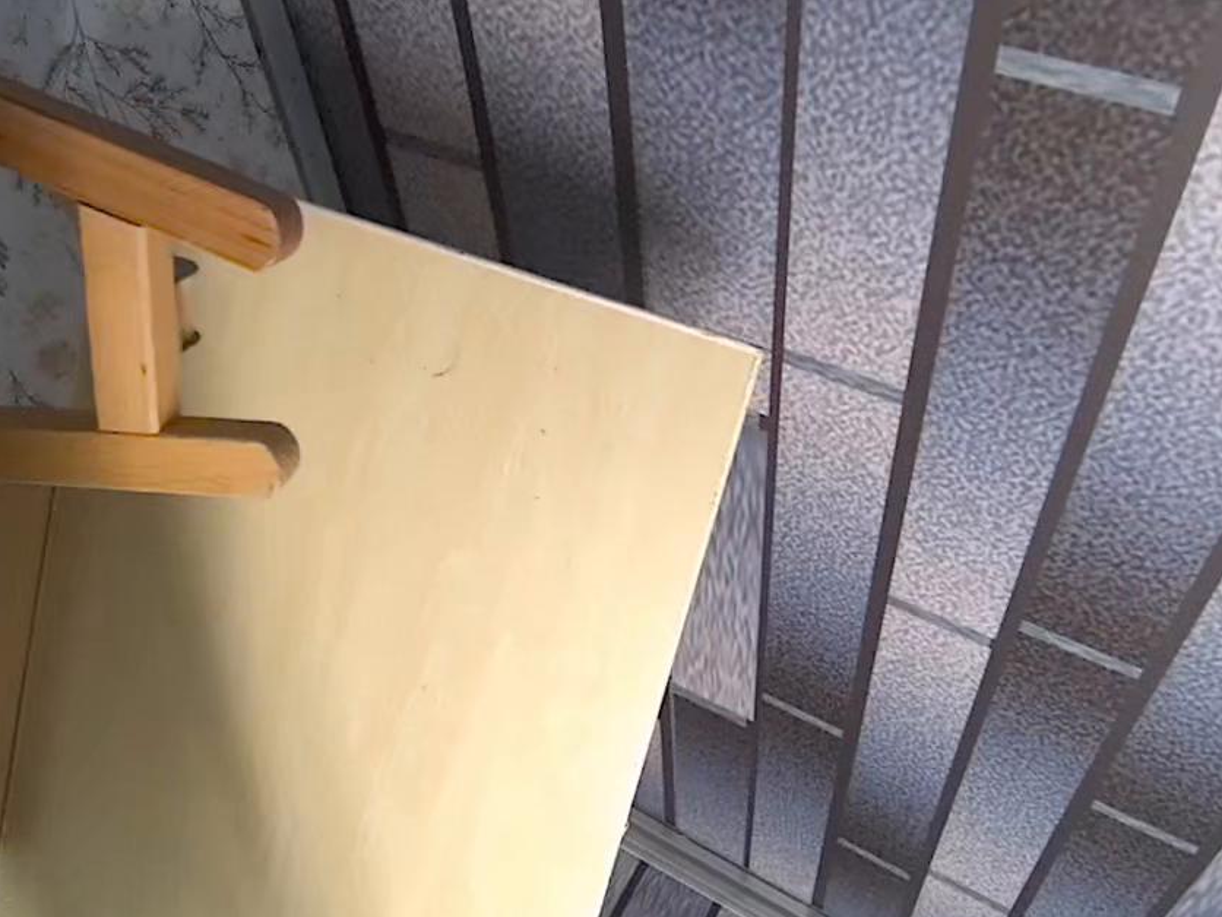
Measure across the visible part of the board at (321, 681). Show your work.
True span: about 29.3 cm
Edges: (39, 598), (637, 774)
Apparent span = sqrt((637 - 39)^2 + (774 - 598)^2) = 623 px
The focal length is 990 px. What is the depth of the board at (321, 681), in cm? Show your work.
Depth = focal length * true span / apparent span = 990 * 29.3 / 623 = 46.6 cm
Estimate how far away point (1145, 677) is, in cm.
59.0
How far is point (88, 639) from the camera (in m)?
0.467
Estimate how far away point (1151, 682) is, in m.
0.591
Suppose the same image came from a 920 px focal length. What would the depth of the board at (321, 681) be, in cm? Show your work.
Depth = focal length * true span / apparent span = 920 * 29.3 / 623 = 43.3 cm
